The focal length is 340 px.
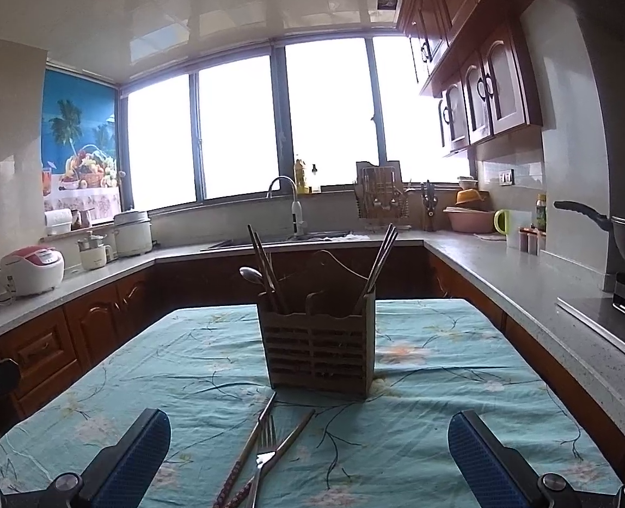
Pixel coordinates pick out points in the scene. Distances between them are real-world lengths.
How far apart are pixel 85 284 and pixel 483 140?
1.72 meters

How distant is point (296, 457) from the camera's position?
0.28 metres

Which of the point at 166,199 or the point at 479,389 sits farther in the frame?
the point at 166,199

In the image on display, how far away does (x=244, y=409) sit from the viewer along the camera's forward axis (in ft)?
1.22

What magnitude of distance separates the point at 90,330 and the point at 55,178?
1114 mm

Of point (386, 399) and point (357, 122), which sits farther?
point (357, 122)

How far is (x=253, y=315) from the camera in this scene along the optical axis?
0.73 m

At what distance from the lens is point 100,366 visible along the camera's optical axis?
513mm

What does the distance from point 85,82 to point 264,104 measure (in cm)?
131.9

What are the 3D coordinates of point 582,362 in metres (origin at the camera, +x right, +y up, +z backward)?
(0.336, -0.115, -0.298)

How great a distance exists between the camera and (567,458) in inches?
8.19

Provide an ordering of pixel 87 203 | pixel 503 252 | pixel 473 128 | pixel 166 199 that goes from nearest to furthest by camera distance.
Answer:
pixel 503 252 < pixel 473 128 < pixel 87 203 < pixel 166 199

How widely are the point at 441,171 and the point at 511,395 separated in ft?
6.22

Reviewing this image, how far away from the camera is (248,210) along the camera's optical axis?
2.07 m

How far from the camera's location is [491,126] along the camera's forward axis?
3.576 ft

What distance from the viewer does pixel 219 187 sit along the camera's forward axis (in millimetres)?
2208

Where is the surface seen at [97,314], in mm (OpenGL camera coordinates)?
(-888, -214, -1166)

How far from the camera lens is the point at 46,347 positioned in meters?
0.86

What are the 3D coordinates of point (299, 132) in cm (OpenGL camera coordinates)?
(-7.9, 79.2, -207.7)

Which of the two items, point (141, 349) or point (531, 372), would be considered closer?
point (531, 372)

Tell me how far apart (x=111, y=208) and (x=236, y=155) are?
98.1 centimetres

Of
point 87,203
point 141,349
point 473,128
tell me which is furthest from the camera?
point 87,203

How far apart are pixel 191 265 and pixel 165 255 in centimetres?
21.5
